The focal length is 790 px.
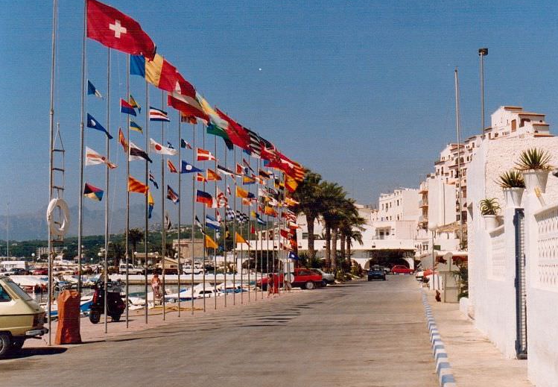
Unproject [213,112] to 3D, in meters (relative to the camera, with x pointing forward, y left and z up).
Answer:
(30.05, 2.48, 3.08)

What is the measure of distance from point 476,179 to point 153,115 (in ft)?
35.9

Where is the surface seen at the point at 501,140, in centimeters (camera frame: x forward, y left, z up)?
(1994, -562, 133)

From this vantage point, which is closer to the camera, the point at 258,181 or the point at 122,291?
the point at 258,181

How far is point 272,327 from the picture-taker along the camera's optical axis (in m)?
24.6

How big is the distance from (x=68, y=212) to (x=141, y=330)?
5.49 m

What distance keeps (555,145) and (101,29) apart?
12273mm

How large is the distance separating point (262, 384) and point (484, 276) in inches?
321

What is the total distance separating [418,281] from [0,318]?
62.9 meters

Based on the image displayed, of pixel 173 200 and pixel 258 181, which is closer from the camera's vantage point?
pixel 173 200

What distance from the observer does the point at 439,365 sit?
1345cm

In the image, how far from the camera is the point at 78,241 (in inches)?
830

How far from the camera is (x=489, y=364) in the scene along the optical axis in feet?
45.7

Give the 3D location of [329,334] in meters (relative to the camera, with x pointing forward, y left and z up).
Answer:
(21.65, -1.38, -3.84)

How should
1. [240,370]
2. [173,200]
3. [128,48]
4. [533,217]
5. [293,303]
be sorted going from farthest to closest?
[293,303] > [173,200] > [128,48] > [240,370] > [533,217]

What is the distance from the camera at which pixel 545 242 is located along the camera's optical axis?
10.5 meters

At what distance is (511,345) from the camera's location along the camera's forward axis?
1438 centimetres

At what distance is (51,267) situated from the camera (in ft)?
66.4

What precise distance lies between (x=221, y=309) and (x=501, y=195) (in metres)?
19.8

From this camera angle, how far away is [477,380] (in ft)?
39.7

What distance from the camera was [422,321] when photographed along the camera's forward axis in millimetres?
25841

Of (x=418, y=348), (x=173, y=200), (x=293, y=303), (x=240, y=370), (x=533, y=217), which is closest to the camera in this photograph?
(x=533, y=217)

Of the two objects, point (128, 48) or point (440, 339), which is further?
point (128, 48)
